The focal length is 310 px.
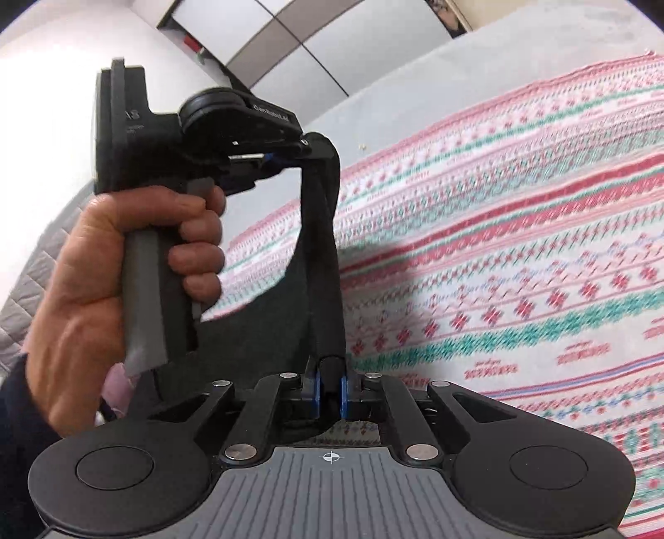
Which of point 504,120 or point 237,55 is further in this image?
point 237,55

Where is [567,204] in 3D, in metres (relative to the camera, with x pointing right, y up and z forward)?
(0.232, 0.085, 0.238)

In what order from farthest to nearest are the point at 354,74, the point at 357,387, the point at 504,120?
the point at 354,74, the point at 504,120, the point at 357,387

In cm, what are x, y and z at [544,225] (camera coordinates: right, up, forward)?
(20.3, 6.3, 24.7)

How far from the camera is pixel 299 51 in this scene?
64.75 inches

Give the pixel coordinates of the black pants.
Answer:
[320,265]

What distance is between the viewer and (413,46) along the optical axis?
145.9 cm

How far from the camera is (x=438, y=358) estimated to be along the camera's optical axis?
261 millimetres

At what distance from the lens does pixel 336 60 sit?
165.7 centimetres

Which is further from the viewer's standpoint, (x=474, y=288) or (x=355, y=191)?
(x=355, y=191)

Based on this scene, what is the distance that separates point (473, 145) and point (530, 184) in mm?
154

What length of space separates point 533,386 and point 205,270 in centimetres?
23.7

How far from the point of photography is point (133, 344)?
139 mm

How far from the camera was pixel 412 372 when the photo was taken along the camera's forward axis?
27.0cm

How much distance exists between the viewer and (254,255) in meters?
0.728

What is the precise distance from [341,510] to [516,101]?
587 mm

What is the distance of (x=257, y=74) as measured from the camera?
1.845 m

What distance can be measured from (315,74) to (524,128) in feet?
6.409
